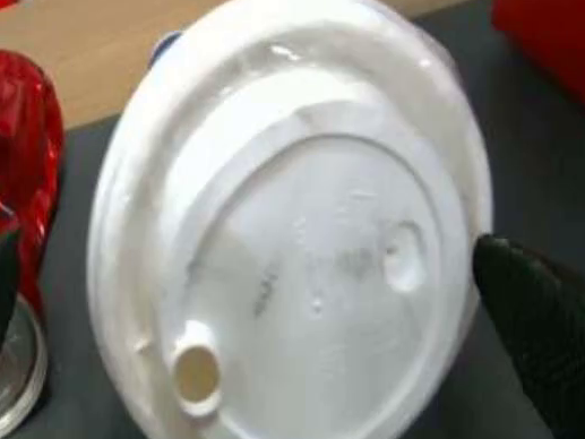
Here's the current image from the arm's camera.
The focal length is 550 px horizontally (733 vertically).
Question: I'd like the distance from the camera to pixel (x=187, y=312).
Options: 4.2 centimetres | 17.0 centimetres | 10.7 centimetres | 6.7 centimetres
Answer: 10.7 centimetres

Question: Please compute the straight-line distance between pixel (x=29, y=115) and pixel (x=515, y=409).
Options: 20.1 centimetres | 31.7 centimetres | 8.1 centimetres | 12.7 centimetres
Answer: 20.1 centimetres

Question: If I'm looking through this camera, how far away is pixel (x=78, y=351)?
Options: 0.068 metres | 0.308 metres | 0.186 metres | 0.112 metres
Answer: 0.186 metres

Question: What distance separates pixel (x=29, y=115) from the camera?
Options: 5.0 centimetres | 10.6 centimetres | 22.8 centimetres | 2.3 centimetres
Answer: 22.8 centimetres

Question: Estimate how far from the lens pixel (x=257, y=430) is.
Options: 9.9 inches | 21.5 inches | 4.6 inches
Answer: 4.6 inches

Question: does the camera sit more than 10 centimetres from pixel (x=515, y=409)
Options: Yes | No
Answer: Yes

